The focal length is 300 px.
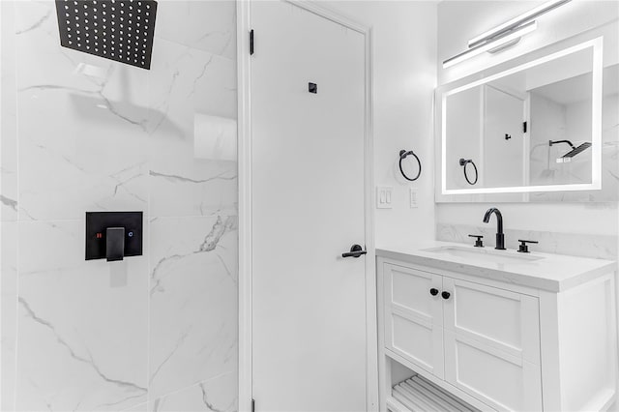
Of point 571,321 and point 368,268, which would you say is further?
point 368,268

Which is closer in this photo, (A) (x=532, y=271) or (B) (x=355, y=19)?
(A) (x=532, y=271)

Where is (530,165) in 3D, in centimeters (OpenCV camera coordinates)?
(112, -20, 151)

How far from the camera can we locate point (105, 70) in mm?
895

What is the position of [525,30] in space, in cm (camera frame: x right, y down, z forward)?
(108, -88, 150)

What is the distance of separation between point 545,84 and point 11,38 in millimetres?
2049

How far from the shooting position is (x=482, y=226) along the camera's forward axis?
172 centimetres

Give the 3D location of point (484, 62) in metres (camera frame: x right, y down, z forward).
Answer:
(1.00, -0.82, 1.72)

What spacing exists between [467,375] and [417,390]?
0.50m

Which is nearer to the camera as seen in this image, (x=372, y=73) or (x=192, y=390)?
(x=192, y=390)

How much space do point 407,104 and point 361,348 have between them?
1386mm

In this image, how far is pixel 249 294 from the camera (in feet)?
3.82

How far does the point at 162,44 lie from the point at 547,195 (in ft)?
5.79

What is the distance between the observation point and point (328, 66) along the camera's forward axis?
4.70 ft

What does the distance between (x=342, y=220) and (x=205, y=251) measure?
68 cm

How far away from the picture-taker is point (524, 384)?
1.02 meters

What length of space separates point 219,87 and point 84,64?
15.6 inches

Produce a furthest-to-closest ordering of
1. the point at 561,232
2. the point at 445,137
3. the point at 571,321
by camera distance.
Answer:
the point at 445,137 > the point at 561,232 > the point at 571,321

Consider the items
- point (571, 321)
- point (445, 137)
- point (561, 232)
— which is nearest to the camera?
point (571, 321)

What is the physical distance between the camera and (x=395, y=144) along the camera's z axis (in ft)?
5.59

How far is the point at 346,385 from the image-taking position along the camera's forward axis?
1.47 m

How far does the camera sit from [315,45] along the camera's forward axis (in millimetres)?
1392

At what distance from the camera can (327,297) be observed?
4.64ft
